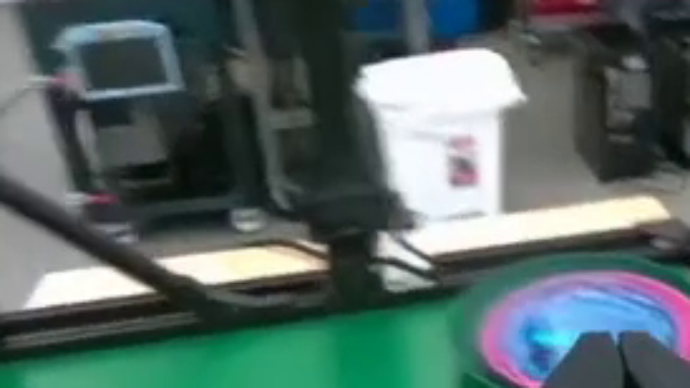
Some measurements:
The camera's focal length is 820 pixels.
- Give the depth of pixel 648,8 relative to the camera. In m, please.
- approximately 3.105 metres
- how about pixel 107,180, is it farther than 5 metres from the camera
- no
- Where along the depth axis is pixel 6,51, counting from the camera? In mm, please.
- approximately 5570 millimetres
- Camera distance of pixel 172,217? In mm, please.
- approximately 3146 millimetres
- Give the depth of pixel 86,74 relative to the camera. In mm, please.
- approximately 2822 millimetres
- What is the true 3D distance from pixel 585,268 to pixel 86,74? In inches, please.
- approximately 90.2 inches
